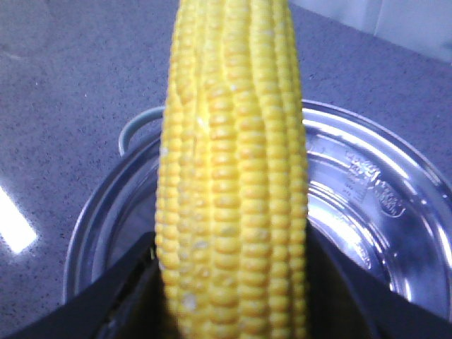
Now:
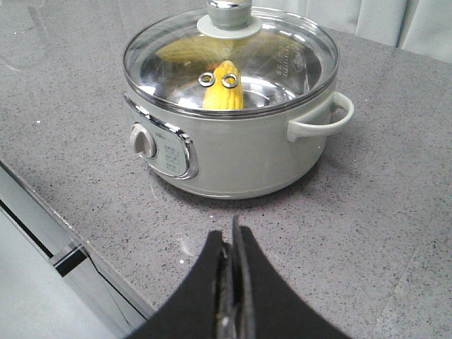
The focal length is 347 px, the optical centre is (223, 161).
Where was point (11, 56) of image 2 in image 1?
out of view
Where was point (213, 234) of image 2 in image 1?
on the gripper
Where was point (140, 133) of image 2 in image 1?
out of view
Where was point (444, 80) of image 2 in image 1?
out of view
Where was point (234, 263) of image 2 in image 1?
on the gripper
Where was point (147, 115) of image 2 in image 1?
out of view
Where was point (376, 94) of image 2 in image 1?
out of view
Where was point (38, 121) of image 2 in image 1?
out of view
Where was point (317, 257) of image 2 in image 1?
out of view
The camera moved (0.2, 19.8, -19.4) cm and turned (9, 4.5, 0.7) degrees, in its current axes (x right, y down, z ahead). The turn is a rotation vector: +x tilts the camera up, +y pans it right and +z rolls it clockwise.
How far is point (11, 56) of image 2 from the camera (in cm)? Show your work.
In image 1: out of view, so can't triangulate
Estimated depth: about 69.3 cm
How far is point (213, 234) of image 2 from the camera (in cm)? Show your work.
In image 1: it moves with the camera, so can't triangulate
Estimated depth: about 10.6 cm
